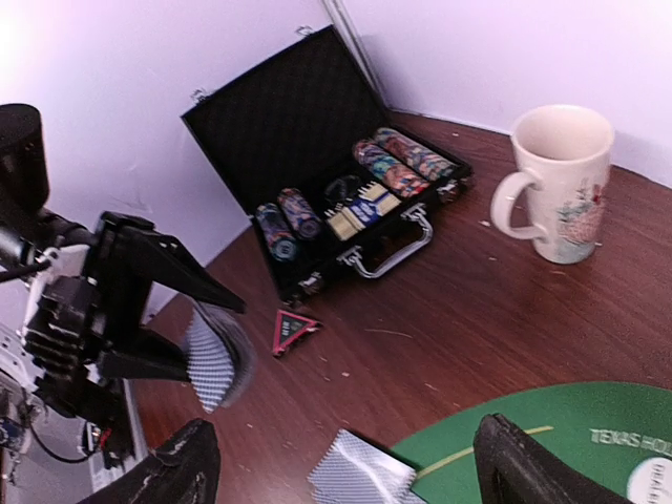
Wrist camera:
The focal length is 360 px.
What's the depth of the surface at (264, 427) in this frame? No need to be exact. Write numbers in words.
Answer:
three hundred forty-eight millimetres
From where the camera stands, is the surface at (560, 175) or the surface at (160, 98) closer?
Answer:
the surface at (560, 175)
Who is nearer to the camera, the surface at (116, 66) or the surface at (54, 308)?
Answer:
the surface at (54, 308)
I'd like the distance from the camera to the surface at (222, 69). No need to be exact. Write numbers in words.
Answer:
five hundred fifty-three millimetres
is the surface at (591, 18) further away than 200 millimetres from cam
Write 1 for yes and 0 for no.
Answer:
1
